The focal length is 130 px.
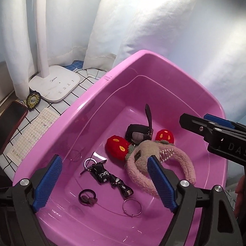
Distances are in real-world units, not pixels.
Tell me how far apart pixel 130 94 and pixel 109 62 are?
0.164 meters

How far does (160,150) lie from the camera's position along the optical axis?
11.30 inches

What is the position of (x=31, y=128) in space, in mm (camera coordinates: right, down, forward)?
(-234, 15, 276)

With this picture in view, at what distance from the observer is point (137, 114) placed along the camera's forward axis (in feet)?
1.294

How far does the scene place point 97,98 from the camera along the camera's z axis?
6.28 inches

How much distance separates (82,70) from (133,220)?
0.487m

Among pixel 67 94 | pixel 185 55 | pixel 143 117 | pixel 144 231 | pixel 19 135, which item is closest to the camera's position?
pixel 144 231

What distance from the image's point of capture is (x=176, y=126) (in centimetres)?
36.6

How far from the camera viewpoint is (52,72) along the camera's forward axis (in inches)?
14.07

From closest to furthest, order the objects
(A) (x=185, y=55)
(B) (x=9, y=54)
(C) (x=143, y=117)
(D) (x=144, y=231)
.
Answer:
(B) (x=9, y=54)
(D) (x=144, y=231)
(A) (x=185, y=55)
(C) (x=143, y=117)

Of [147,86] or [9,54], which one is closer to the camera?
[9,54]

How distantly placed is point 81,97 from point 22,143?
238 mm

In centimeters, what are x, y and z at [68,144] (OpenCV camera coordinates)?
(-6.6, 2.8, 15.1)

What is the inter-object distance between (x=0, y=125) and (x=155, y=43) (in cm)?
44.2

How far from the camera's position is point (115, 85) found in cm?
19.9

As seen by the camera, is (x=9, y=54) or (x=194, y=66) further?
(x=194, y=66)

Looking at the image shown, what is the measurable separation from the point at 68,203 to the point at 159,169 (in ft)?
0.778

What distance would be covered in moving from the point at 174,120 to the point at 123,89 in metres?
0.186

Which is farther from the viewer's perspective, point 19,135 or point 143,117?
point 143,117

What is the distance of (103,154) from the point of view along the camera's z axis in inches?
11.93

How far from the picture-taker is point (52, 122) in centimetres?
30.3

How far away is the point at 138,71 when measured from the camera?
281 mm

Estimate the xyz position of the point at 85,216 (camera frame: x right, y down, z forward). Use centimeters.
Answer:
(-7.2, 19.9, 21.6)
